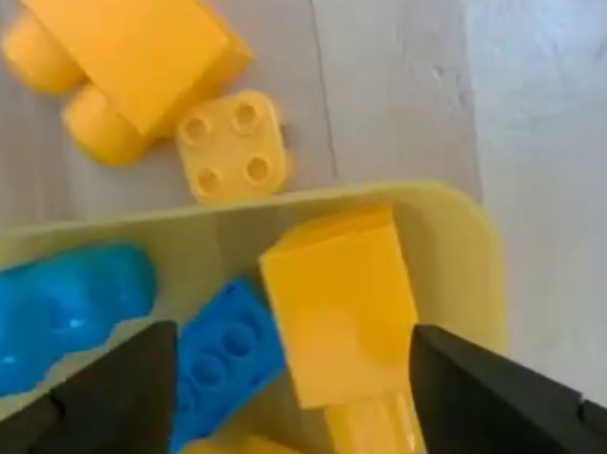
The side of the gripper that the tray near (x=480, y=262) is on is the right.
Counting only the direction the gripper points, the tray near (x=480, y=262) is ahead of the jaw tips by 8 cm.
